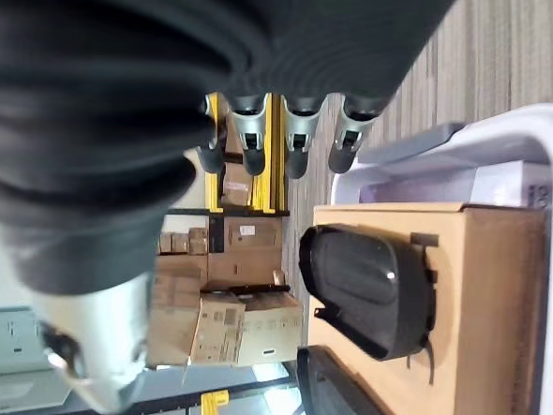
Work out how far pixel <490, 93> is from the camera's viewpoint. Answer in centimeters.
It's 79.7 cm away.
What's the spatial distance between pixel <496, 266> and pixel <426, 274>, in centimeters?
Around 5.7 cm.
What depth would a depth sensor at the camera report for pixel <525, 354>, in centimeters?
Approximately 29.1 cm.
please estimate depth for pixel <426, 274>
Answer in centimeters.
About 30.7 cm.
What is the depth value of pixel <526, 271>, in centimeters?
Maybe 28.7 cm.
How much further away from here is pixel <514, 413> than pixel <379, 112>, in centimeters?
16.3 cm farther.
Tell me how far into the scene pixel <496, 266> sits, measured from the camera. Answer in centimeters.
28.3 cm, roughly.
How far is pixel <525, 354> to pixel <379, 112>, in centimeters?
31.2 cm
